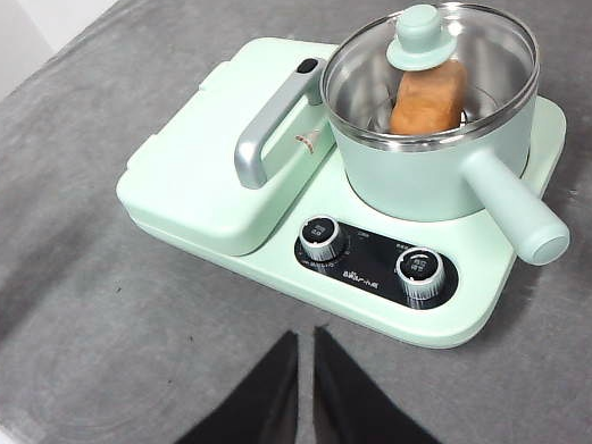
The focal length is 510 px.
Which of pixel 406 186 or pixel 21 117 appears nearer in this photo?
pixel 406 186

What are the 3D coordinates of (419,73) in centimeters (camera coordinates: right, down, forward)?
(9.0, -10.8, 37.2)

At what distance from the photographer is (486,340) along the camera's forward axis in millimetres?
390

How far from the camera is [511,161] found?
1.221 feet

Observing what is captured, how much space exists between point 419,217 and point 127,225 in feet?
1.117

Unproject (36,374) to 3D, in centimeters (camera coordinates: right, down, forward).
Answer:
(-24.4, 14.4, 48.8)

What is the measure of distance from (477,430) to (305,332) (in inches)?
6.03

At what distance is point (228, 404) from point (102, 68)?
0.847 m

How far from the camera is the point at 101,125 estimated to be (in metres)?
0.726

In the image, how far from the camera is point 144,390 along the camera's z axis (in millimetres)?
446

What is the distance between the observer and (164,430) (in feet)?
1.370

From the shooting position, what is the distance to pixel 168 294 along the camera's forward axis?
50.4 centimetres

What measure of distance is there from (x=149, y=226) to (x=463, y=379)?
0.306m

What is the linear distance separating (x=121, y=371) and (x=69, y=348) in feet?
0.228

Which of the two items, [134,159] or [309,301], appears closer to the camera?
[309,301]

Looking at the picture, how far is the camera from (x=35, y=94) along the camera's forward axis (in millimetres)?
834

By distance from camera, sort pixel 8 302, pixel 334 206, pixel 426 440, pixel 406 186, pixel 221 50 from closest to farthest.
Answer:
1. pixel 426 440
2. pixel 406 186
3. pixel 334 206
4. pixel 8 302
5. pixel 221 50

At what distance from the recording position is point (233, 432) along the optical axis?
7.8 centimetres

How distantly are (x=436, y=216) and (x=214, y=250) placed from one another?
0.188 m

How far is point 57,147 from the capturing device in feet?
2.371

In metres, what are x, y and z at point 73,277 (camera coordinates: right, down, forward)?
(-0.238, 0.060, 0.554)

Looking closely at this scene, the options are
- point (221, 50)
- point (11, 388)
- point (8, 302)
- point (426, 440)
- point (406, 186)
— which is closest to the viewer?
point (426, 440)

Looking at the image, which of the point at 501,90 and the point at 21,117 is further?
the point at 21,117
